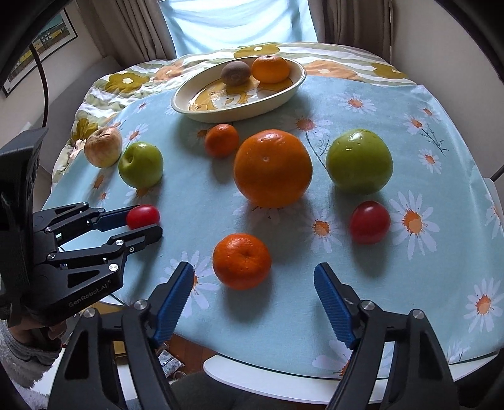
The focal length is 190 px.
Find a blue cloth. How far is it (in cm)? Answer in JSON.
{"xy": [202, 197], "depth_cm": 18.0}
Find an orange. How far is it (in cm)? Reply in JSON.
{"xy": [272, 168], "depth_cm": 12.3}
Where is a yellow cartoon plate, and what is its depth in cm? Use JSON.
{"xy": [203, 97], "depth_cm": 26.4}
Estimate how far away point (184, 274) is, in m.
0.098
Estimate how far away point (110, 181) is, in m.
0.232
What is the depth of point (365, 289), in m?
0.116
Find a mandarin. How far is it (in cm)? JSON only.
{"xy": [268, 68], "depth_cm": 21.6}
